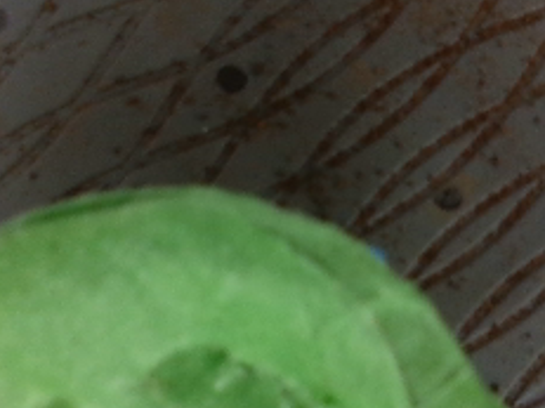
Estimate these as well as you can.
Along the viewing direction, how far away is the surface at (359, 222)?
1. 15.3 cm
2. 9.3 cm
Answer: 2
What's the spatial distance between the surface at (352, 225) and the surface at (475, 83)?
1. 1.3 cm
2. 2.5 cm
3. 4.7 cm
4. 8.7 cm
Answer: 2
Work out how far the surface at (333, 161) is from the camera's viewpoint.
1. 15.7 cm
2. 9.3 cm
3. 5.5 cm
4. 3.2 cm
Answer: 2
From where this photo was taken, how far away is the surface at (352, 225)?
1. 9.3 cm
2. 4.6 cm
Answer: 1
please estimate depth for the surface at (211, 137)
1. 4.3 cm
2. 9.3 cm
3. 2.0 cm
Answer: 2
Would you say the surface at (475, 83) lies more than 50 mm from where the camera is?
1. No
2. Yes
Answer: 2
